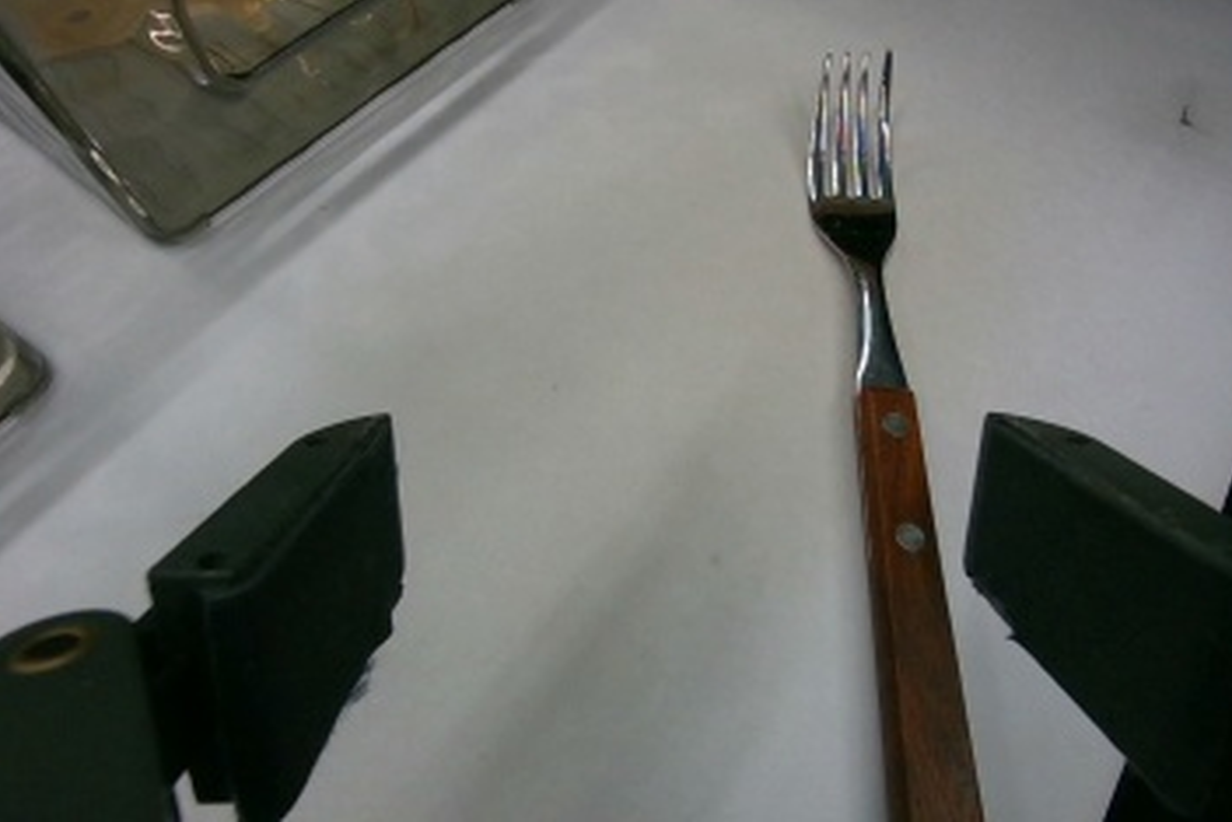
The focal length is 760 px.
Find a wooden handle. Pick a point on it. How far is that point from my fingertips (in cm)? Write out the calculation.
Where the fingertips would meet: at (690, 453), depth ≈ 11.4 cm
Wooden handle: at (922, 708), depth ≈ 14.4 cm
Forward = object depth - fingertip depth = 14.4 - 11.4 = 3.0 cm
Right of the fingertips ≈ 4.7 cm
Down from the fingertips ≈ 5.1 cm
Distance = sqrt(forward^2 + right^2 + down^2) = sqrt(3.0^2 + 4.7^2 + 5.1^2) = 7.6 cm
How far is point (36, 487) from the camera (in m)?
0.17
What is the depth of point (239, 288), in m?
0.20
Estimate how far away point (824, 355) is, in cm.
19.3
